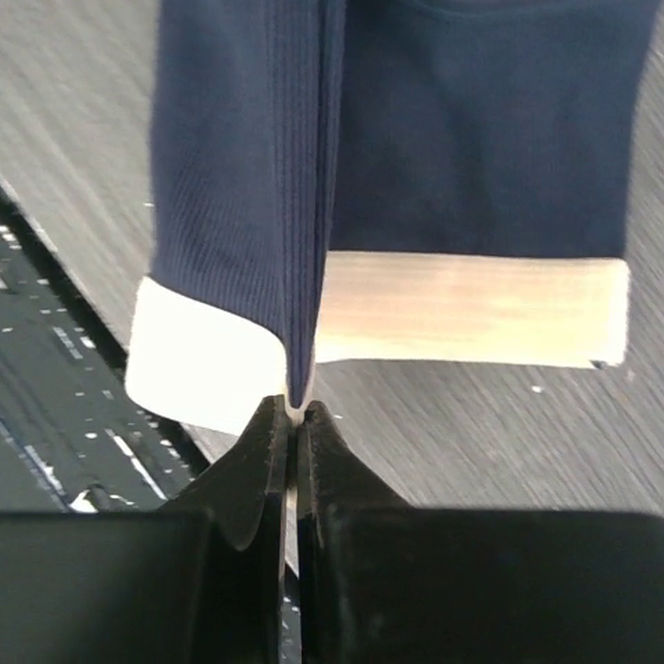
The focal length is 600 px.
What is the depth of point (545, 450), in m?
0.231
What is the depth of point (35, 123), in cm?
24.5
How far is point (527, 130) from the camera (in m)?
0.205
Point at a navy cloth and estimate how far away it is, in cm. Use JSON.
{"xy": [429, 139], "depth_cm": 21.3}
